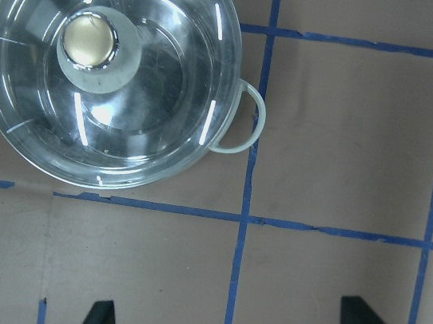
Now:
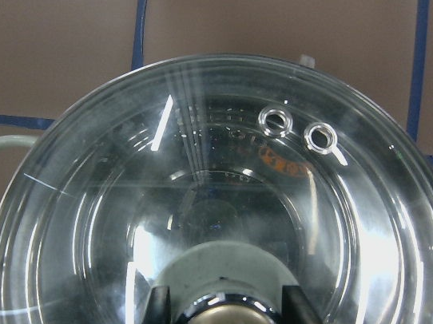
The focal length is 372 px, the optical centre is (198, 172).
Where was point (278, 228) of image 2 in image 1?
[172, 61]
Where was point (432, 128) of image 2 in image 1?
[292, 8]
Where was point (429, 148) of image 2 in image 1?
[289, 23]
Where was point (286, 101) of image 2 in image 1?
out of view
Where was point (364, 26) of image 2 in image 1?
out of view
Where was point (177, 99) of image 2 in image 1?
out of view
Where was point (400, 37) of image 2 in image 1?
out of view
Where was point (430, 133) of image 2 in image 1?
[290, 12]
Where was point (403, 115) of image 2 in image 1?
out of view
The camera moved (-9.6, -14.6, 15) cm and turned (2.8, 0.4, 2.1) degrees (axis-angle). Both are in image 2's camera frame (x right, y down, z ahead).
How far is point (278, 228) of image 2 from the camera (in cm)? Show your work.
In image 1: (172, 61)
Lens distortion: small
Without the rotation = (172, 61) rotated by (-2.8, -0.4, -2.1) degrees = (166, 82)
Parallax in y = 82 - 228 = -146 px
Pixels from centre = 82 - 172 = -90 px
Depth = (focal length × move down - pixels from centre × move ahead) / parallax = (372 × (-14.6) - (-90) × 15) / (-146) = (-5431.2 - (-1350)) / (-146) = -4081.2 / (-146) = 28.0 cm
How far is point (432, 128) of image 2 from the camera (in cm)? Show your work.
In image 1: (292, 8)
Lens distortion: small
Without the rotation = (292, 8) rotated by (-2.8, -0.4, -2.1) degrees = (282, 26)
Parallax in x = 282 - 432 = -150 px
Pixels from centre = 282 - 198 = 84 px
Depth = (focal length × move right - pixels from centre × move ahead) / parallax = (372 × (-9.6) - 84 × 15) / (-150) = (-3571.2 - 1260) / (-150) = -4831.2 / (-150) = 32.2 cm
